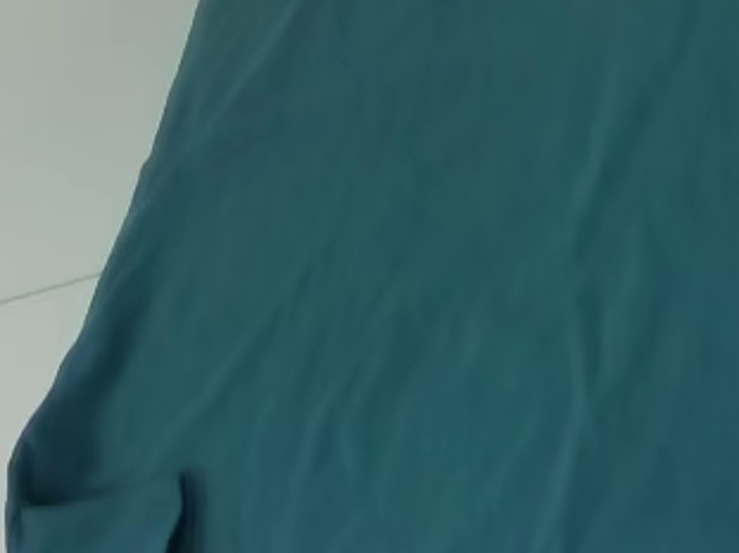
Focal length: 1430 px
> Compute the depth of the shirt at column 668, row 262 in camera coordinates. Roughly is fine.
Roughly 42 centimetres
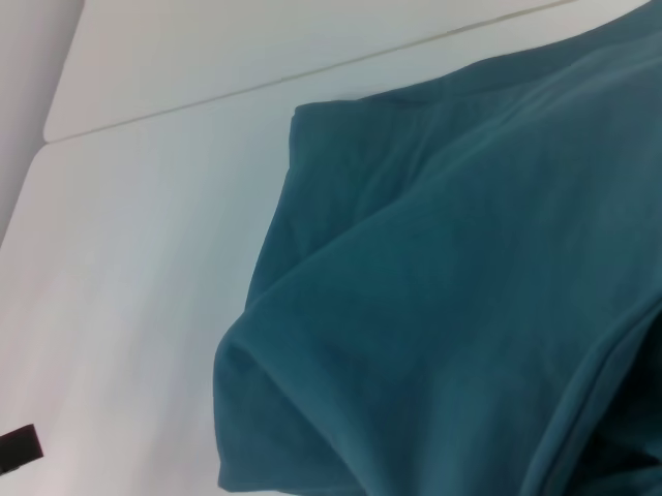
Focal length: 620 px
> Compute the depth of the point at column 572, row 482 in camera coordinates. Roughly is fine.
Roughly 23 centimetres
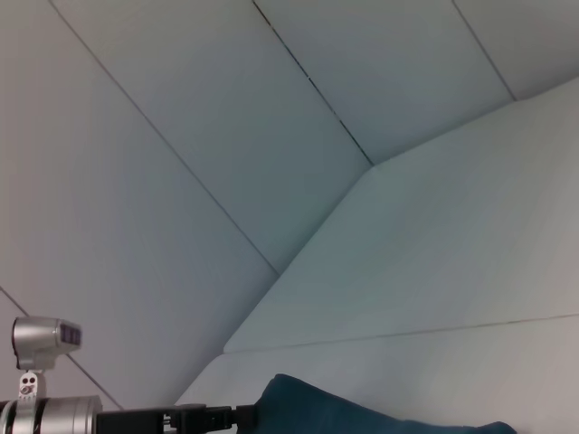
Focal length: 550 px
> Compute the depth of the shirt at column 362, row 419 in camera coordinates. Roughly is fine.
Roughly 51 centimetres
